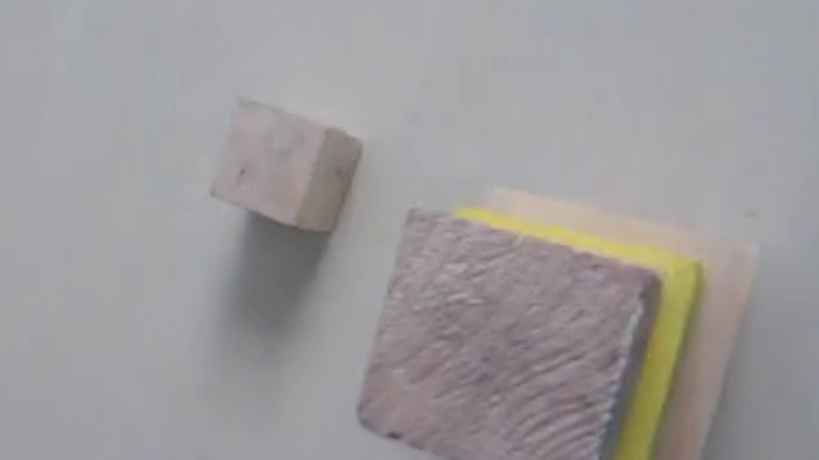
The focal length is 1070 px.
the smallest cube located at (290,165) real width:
2 inches
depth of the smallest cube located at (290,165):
16 inches
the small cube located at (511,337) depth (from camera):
8 inches
